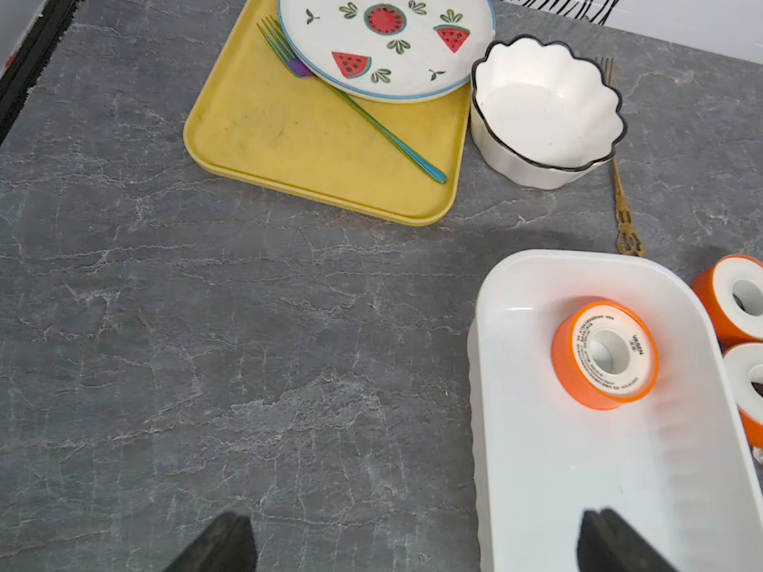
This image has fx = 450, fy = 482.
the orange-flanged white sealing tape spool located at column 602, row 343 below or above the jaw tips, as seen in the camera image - Above.
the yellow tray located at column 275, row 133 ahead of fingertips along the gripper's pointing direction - 324 millimetres.
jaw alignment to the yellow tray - 117 millimetres to the left, 19 millimetres up.
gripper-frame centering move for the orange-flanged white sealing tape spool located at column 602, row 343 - 141 millimetres to the right, 105 millimetres down.
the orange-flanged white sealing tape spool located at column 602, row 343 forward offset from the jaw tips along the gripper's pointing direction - 216 millimetres.
